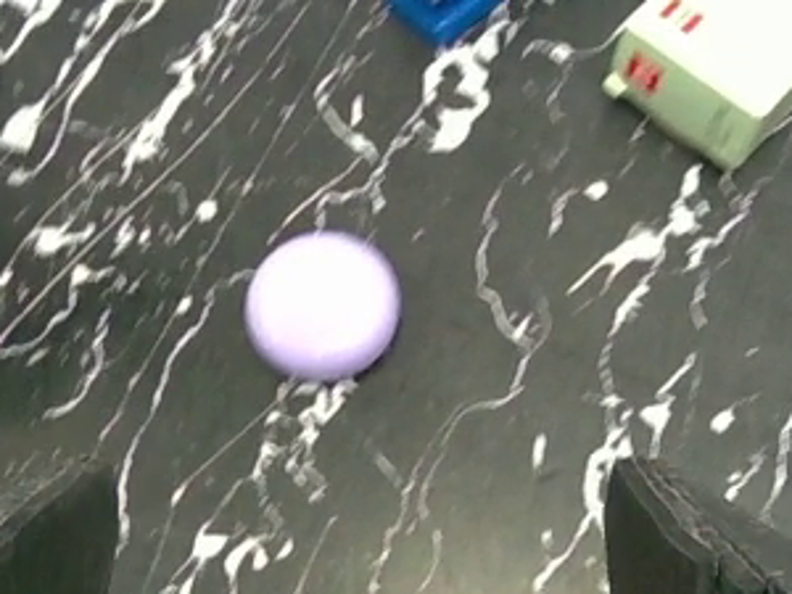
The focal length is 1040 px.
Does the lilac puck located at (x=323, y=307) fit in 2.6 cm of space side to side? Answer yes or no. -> No
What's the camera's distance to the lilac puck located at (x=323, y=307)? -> Its depth is about 0.33 m.
